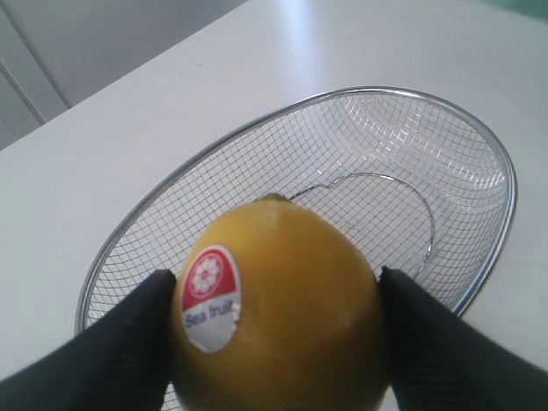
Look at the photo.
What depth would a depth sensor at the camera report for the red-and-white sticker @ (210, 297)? Roughly 3.8 inches.
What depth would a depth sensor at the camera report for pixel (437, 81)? Roughly 17.6 inches.
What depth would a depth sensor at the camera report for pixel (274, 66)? Roughly 20.3 inches.
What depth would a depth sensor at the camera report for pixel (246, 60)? Roughly 21.1 inches.
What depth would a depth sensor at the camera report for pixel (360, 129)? Roughly 14.4 inches.
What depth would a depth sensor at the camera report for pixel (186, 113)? Roughly 19.1 inches.
